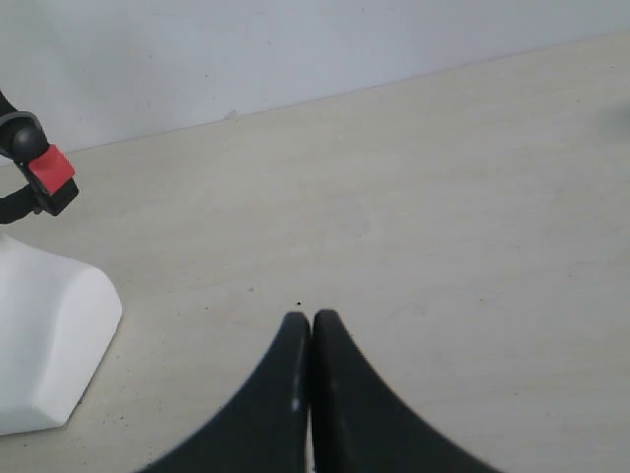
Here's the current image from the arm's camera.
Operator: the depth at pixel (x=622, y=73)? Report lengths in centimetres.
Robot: 53.5cm
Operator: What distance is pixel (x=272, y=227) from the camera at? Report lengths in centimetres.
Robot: 47.1cm
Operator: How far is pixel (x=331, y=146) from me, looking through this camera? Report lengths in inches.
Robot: 22.5in
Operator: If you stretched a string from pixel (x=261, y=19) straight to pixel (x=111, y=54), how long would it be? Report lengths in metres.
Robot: 0.218m
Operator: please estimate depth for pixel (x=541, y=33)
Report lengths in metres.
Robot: 0.613m
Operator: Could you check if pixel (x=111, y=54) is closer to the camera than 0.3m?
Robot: No
